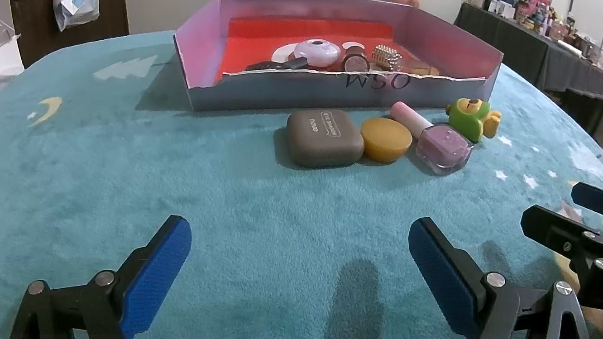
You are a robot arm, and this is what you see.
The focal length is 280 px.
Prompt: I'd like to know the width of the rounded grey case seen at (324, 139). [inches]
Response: It measures about 1.9 in.

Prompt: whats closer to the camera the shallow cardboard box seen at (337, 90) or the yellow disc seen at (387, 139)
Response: Pretty sure it's the yellow disc.

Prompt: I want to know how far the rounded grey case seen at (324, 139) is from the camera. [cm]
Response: 17.5 cm or so.

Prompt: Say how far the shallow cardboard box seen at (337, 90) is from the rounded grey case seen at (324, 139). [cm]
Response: 6.3 cm or so.

